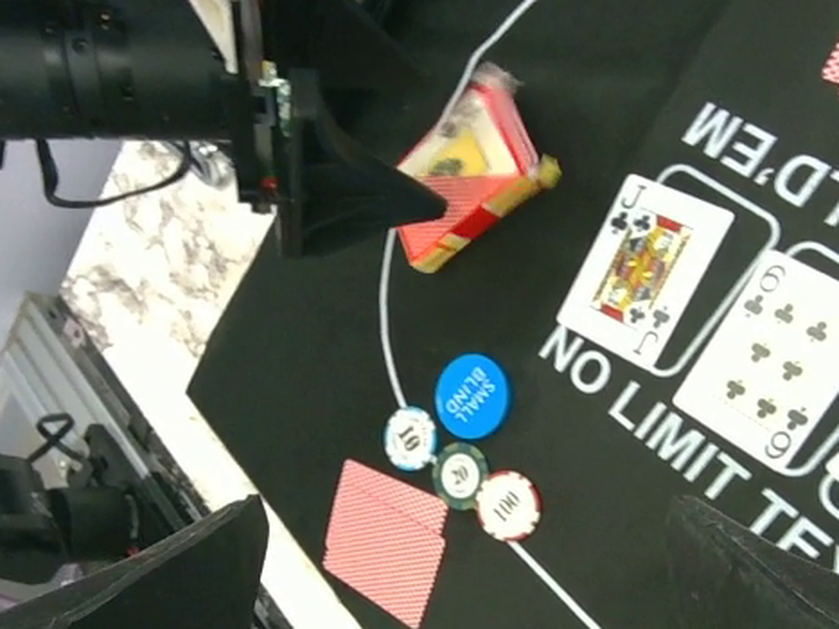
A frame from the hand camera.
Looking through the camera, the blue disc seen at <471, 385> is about 418 mm away.
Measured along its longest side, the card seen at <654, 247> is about 88 mm.
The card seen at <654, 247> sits 366 mm from the camera.
